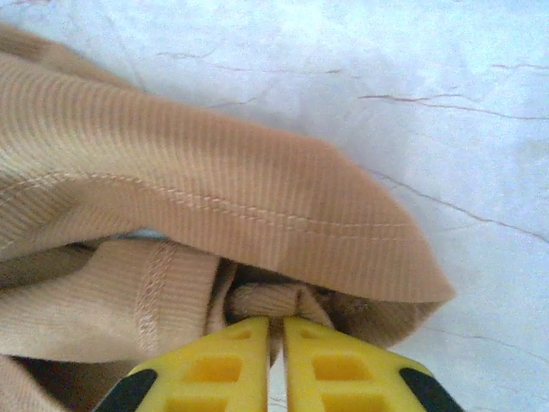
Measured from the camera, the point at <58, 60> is 93 mm away.
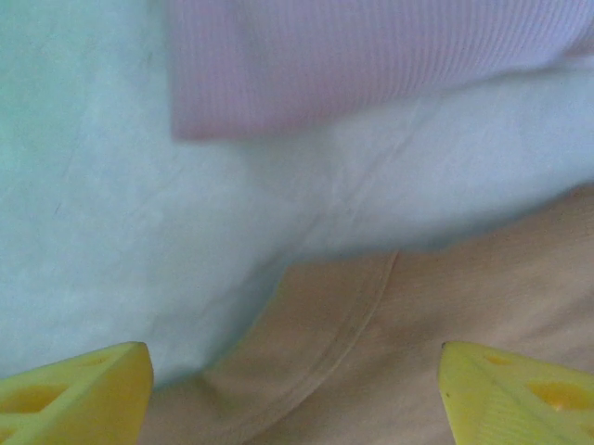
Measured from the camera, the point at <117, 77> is 99 mm away.
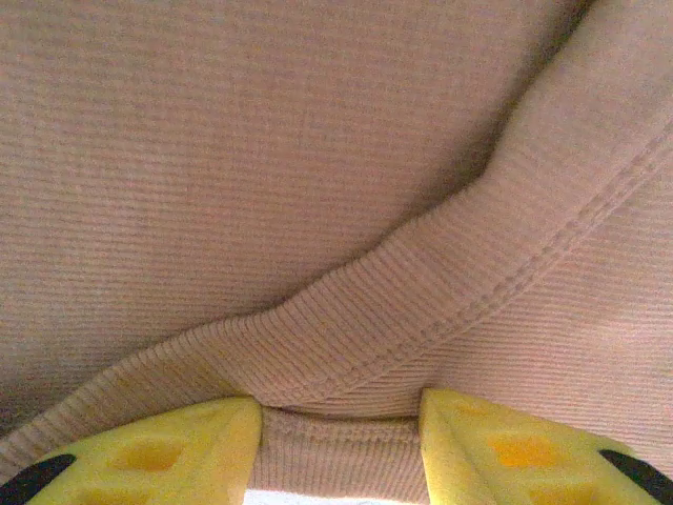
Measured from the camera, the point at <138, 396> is 78 mm away.
